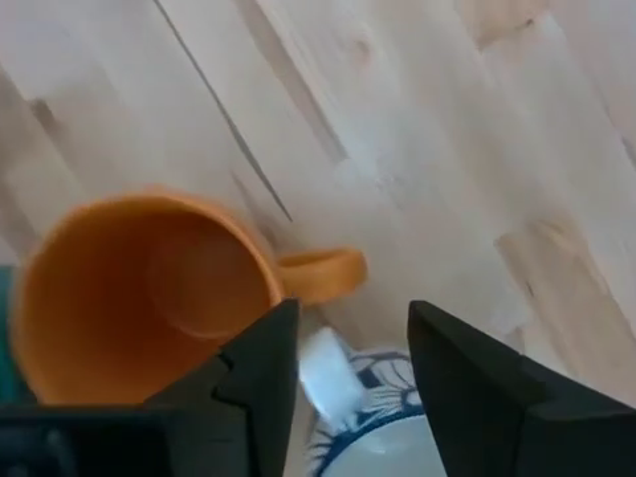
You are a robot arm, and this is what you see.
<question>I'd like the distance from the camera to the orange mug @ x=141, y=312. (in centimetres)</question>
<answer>20.3 cm</answer>
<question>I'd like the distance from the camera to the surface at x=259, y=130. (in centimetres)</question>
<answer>23.0 cm</answer>
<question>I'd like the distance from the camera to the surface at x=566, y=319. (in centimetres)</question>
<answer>23.8 cm</answer>
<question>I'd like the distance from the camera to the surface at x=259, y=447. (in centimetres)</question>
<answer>6.4 cm</answer>
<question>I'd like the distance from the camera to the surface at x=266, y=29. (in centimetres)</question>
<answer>22.7 cm</answer>
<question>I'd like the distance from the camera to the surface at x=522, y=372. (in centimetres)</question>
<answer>6.7 cm</answer>
